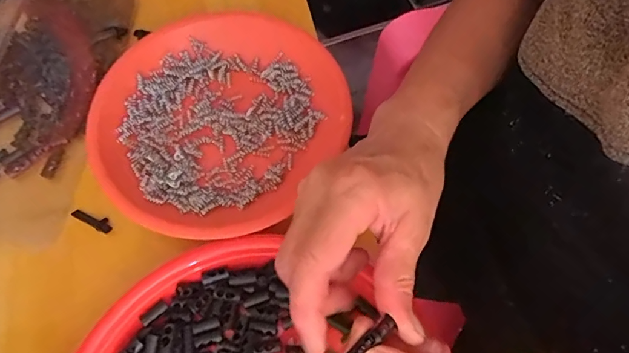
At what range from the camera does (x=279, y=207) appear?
326mm

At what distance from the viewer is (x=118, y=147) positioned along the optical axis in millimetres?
356

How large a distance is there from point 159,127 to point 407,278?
0.776 ft

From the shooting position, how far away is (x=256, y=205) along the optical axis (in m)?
0.341

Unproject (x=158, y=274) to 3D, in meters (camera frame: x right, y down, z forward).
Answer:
(-0.103, 0.064, 0.309)

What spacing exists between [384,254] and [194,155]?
0.604 feet

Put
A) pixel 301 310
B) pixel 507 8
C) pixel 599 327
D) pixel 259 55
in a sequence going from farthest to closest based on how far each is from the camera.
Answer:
pixel 259 55 → pixel 507 8 → pixel 599 327 → pixel 301 310

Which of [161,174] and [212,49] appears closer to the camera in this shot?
[161,174]

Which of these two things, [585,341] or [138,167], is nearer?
[585,341]

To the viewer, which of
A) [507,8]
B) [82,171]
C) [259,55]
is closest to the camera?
[507,8]

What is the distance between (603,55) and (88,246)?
0.353m

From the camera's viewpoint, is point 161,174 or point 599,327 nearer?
point 599,327

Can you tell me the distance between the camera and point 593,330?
28.4 cm

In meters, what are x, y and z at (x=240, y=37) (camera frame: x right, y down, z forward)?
(-0.064, -0.119, 0.391)

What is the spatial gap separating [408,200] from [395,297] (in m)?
0.049

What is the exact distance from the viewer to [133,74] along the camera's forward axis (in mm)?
376

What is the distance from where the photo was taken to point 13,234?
1.102ft

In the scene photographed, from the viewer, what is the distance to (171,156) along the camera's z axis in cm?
36.2

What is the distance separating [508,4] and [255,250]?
24.7cm

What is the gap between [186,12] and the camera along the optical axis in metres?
0.431

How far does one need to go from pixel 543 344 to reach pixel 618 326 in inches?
1.80

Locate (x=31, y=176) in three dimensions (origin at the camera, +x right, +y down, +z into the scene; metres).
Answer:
(-0.216, 0.000, 0.356)

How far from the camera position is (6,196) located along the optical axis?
0.348m
